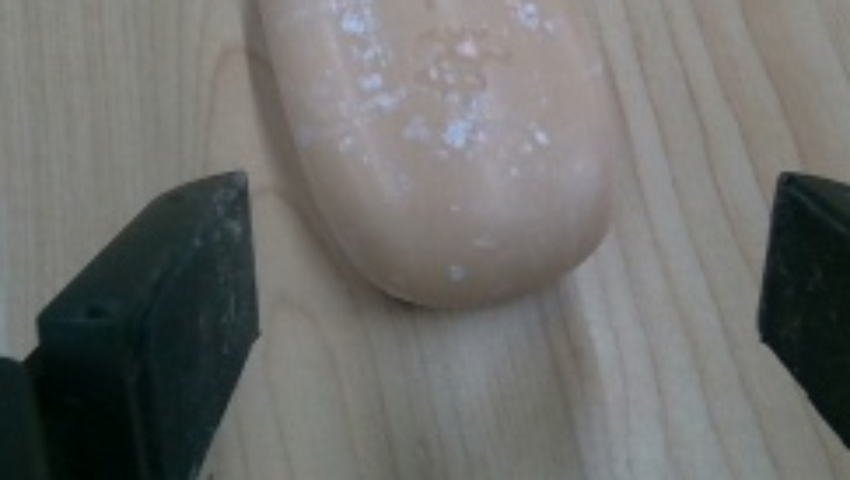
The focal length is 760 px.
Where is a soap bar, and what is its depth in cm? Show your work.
Location: (431, 61)
Edges: (286, 117), (583, 22)
Size in the image = √((583 - 286)² + (117 - 22)²) = 312 px
Physical size ≈ 5.4 cm
Distance = focal length × physical size / size in the image = 760 × 5.4 / 312 = 13.2 cm
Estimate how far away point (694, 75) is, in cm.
16.4
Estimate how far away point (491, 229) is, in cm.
12.2
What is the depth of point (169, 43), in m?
0.148
